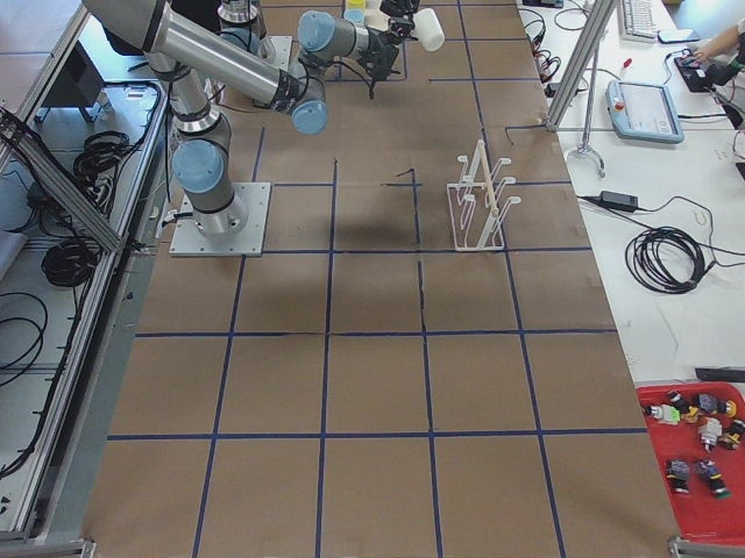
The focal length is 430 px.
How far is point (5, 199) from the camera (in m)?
2.105
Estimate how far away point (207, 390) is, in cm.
99.8
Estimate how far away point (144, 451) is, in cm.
93.1
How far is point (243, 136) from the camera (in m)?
1.400
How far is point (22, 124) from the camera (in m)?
1.433
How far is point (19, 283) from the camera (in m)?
1.879
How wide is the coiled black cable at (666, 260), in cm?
22.9
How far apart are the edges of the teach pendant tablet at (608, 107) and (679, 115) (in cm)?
24.2
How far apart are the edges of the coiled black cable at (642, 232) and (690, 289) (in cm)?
20.3
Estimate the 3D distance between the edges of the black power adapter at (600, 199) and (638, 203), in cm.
11.2
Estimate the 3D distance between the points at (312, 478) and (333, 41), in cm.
93.0
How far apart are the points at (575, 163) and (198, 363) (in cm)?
130.1
